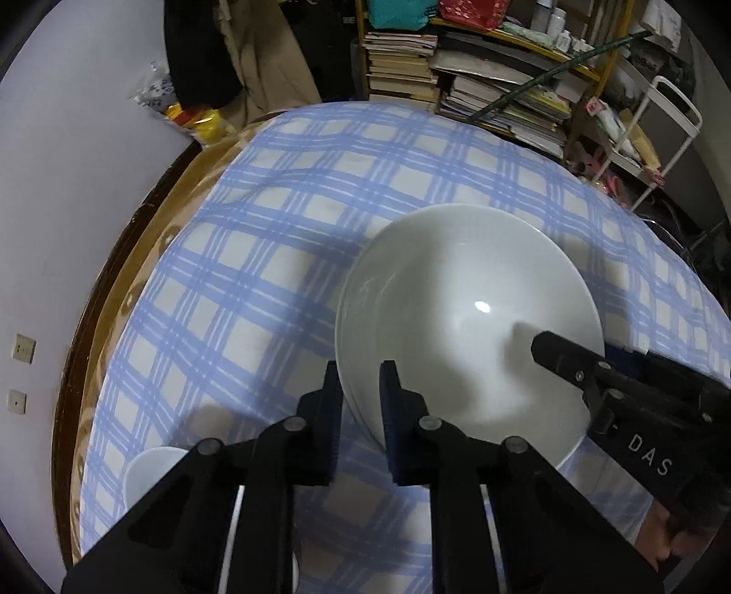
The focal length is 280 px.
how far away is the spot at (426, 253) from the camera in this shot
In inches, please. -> Around 5.6 inches.
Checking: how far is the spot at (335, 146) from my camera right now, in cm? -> Maybe 23.2 centimetres.
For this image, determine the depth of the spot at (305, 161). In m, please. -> Close to 0.229 metres.
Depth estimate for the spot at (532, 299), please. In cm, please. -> It's about 14.3 centimetres away.
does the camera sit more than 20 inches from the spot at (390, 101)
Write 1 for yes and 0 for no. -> 1
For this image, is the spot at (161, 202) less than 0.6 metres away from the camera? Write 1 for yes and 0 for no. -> 0
